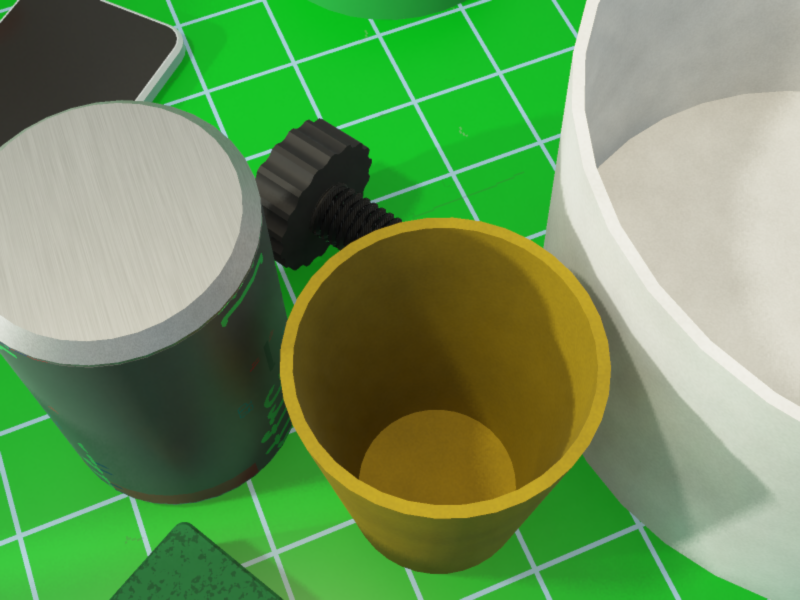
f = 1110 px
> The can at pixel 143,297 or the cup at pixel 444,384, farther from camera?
cup
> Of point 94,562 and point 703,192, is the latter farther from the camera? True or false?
True
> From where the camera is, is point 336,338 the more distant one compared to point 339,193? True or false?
False
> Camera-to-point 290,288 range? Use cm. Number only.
37.6
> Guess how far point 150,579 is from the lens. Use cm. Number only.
30.3
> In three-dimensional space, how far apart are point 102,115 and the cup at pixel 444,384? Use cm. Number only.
12.9
